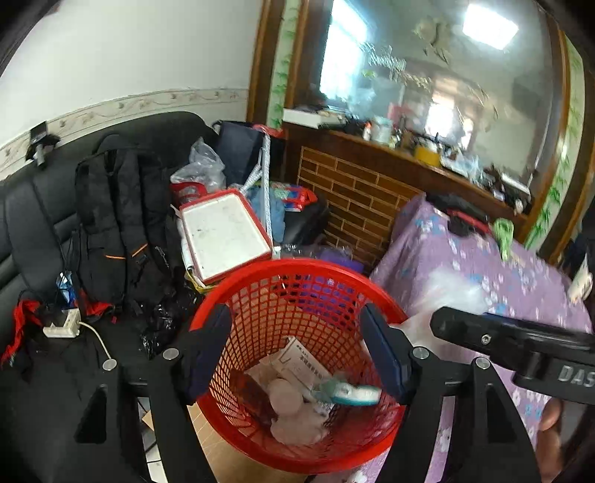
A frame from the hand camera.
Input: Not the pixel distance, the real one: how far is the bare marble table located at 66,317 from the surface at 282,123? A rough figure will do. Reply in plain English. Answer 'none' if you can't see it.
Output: none
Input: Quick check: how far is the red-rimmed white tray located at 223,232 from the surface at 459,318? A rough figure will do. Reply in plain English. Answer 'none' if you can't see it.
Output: approx 64 cm
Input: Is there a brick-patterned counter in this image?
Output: yes
